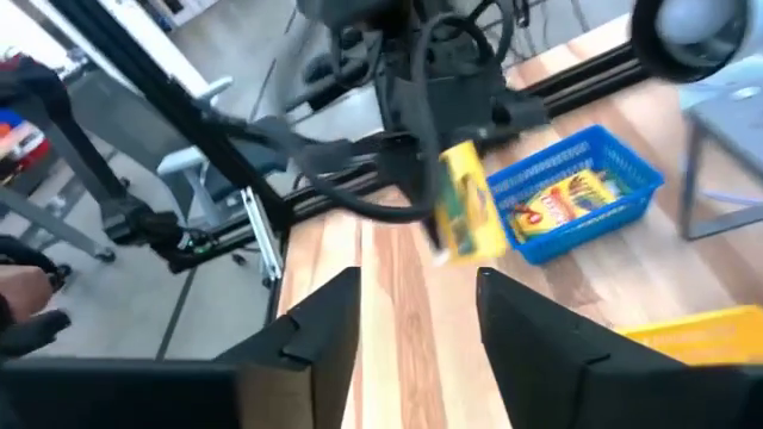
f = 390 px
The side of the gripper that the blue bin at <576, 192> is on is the right.
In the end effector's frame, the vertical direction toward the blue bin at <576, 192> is down.
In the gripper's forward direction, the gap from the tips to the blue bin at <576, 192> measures 31.4 centimetres.
